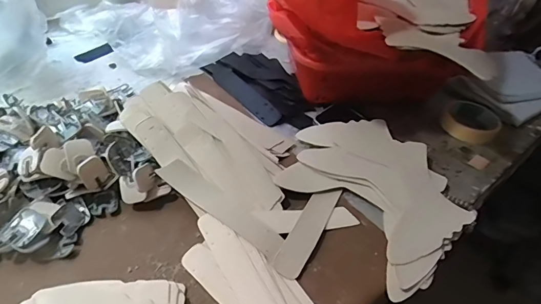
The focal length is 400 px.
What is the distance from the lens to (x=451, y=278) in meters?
1.171

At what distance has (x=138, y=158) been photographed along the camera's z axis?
0.502 m

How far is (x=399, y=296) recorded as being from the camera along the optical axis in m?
0.436

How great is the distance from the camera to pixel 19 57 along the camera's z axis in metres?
0.611

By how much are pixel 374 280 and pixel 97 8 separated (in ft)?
2.374

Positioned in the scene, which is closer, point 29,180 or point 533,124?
point 29,180

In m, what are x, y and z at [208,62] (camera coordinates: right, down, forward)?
(-0.112, -0.163, 0.717)

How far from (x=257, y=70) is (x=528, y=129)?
49.6 cm

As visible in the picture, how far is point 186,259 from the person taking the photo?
440mm

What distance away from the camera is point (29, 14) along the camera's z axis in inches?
22.71

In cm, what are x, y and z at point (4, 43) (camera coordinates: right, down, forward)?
(-40.0, -16.4, 59.4)

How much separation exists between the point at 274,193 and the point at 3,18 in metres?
0.463

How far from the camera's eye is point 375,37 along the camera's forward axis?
538 millimetres

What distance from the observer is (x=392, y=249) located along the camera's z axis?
0.467 metres

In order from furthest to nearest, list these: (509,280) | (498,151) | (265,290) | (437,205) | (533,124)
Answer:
(509,280)
(533,124)
(498,151)
(437,205)
(265,290)

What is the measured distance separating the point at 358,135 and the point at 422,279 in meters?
0.227

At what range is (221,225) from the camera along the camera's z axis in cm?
45.4

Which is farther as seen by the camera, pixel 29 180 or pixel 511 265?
pixel 511 265

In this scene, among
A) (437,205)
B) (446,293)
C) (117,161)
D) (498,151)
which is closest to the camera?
(117,161)

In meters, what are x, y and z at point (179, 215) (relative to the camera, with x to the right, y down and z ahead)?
(-0.111, 0.077, 0.482)

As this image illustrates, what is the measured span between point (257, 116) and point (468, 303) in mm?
930

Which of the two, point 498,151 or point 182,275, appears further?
point 498,151

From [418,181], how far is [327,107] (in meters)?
0.202
